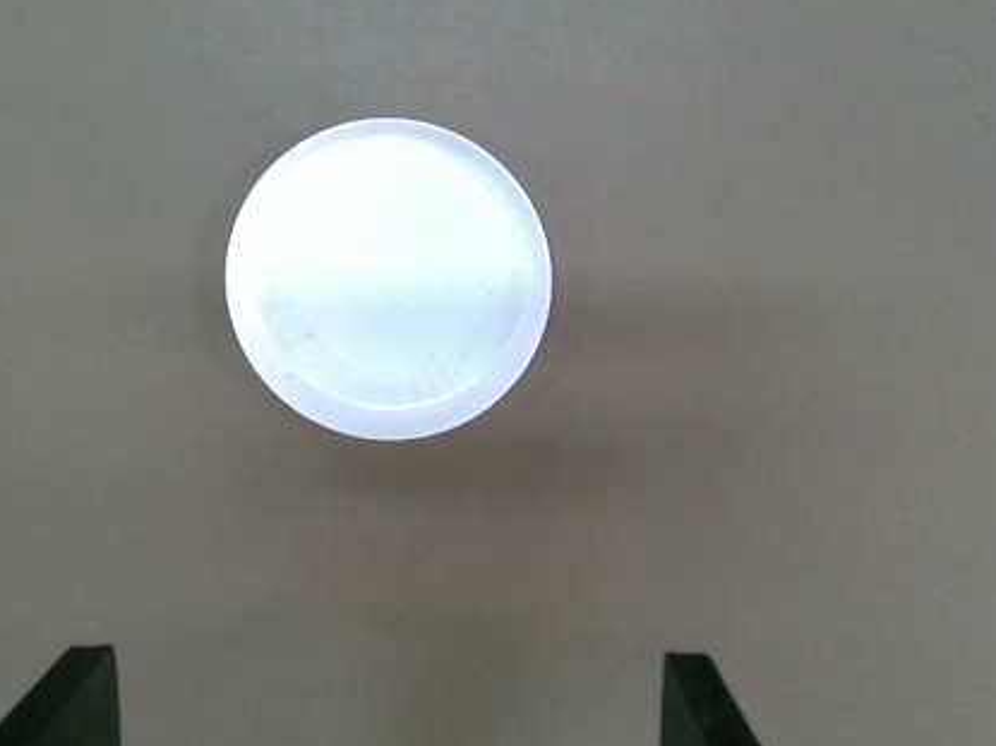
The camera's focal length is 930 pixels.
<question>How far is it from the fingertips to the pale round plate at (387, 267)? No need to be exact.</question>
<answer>39 cm.</answer>
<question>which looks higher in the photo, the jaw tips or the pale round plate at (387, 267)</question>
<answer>The pale round plate at (387, 267).</answer>
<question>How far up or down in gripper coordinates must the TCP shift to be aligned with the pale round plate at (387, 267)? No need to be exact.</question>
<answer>6 cm up.</answer>
